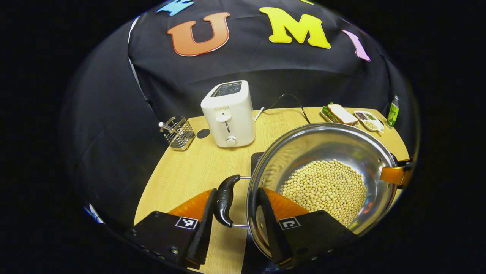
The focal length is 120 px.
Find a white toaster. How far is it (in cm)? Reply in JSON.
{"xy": [226, 105], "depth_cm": 24.4}
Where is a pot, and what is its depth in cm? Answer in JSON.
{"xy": [319, 141], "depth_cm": 18.5}
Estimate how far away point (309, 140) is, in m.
0.184
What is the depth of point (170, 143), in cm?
32.2
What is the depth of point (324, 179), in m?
0.166
